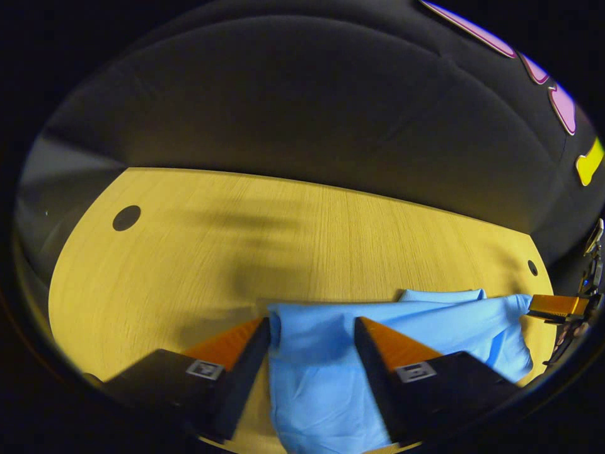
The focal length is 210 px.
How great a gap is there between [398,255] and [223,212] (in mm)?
265

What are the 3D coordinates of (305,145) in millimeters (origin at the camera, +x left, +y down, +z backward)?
(-2, -115, -233)

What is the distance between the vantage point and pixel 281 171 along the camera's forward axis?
0.926ft

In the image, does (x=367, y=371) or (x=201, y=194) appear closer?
(x=367, y=371)

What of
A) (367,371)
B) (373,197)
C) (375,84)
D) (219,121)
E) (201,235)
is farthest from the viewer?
(373,197)

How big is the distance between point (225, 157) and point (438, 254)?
0.373m

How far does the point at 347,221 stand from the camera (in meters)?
0.295

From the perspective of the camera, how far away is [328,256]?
0.825 ft

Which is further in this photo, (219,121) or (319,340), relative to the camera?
(219,121)

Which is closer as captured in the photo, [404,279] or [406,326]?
[406,326]

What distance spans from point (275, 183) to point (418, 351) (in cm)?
31.4

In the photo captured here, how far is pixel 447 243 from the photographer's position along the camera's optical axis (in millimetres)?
293

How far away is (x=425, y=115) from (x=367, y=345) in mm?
250

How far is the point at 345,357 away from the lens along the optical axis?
13.6 centimetres

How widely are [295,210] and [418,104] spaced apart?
0.755ft

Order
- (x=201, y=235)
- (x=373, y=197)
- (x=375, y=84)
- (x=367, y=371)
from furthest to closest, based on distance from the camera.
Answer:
(x=373, y=197)
(x=201, y=235)
(x=375, y=84)
(x=367, y=371)

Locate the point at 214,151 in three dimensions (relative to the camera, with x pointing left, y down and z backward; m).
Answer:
(0.127, -0.123, -0.251)

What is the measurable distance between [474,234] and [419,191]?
0.699 feet

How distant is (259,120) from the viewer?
0.203 meters

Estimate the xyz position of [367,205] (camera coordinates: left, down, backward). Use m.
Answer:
(-0.107, -0.040, -0.320)

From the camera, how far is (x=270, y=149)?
24.4cm

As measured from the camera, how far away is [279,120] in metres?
0.202

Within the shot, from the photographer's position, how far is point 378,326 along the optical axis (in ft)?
0.385
